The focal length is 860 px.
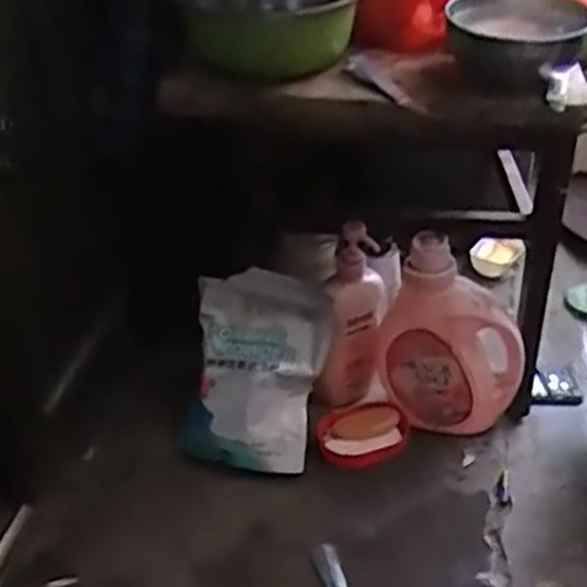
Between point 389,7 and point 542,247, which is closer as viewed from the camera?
point 389,7

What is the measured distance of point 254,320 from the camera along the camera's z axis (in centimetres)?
104.3

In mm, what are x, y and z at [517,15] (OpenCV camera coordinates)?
(238, -295, 921)

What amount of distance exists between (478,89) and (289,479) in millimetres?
507

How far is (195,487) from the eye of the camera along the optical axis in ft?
3.319

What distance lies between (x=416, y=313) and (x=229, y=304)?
8.95 inches

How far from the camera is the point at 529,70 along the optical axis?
82.5cm

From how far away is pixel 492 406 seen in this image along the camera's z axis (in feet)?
3.542

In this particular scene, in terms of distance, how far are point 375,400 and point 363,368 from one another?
6.7cm

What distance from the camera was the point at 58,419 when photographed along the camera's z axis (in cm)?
109.4

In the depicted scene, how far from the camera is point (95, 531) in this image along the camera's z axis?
97.4 cm

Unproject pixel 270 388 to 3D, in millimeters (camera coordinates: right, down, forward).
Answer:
(-28, 115, 1040)

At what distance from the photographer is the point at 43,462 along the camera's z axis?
1.107m

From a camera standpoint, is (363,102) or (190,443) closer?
(363,102)

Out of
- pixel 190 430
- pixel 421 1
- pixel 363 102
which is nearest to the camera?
pixel 363 102

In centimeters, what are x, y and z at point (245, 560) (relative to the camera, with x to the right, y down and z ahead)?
(-5.4, 30.1, 95.6)

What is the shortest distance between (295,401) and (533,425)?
328mm

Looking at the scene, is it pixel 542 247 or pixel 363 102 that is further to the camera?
pixel 542 247

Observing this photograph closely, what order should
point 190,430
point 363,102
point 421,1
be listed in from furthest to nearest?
point 190,430, point 421,1, point 363,102

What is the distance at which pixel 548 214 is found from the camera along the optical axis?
98.7 cm

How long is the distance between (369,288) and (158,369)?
29.2cm

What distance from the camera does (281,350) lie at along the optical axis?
40.99 inches

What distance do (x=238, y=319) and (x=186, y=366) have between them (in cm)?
11.2
